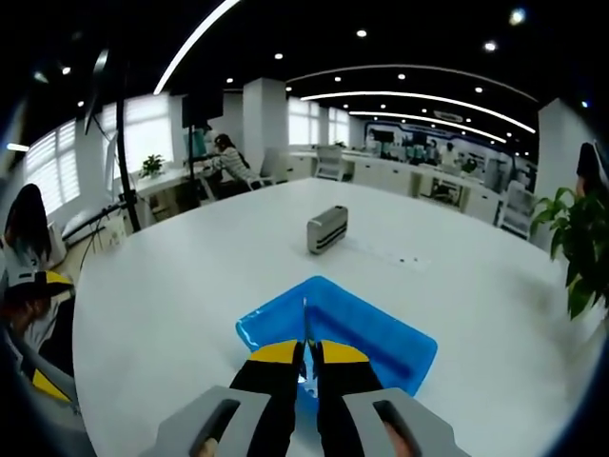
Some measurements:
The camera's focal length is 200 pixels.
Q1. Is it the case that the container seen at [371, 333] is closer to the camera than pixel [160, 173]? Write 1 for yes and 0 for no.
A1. 1

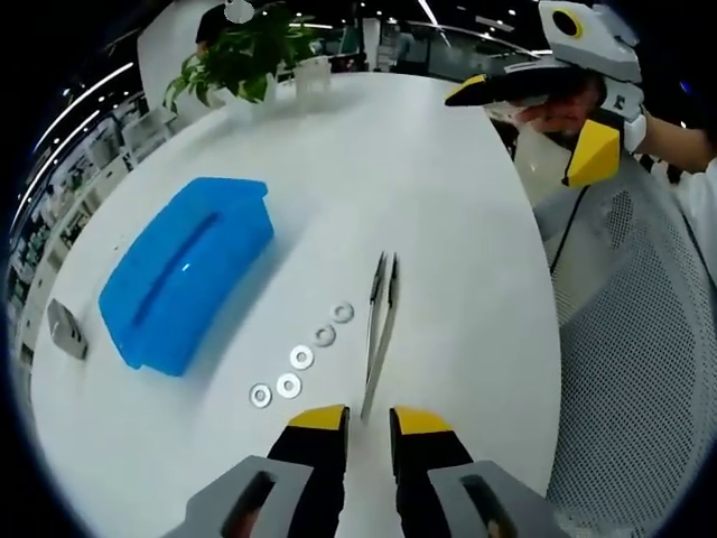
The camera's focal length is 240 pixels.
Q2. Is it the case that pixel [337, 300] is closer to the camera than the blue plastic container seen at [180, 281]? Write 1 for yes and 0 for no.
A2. 0

